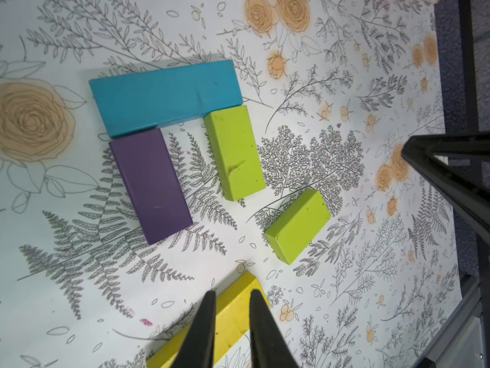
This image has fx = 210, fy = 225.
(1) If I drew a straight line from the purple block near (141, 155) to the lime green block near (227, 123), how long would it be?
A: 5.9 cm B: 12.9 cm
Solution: A: 5.9 cm
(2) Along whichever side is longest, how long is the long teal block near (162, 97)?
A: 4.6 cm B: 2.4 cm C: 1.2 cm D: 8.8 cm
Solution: D: 8.8 cm
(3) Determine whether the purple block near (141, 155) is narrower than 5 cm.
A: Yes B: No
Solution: A: Yes
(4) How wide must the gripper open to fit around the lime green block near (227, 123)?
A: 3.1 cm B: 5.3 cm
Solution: A: 3.1 cm
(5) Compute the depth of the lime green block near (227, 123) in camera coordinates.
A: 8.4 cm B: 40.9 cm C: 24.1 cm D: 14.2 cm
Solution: D: 14.2 cm
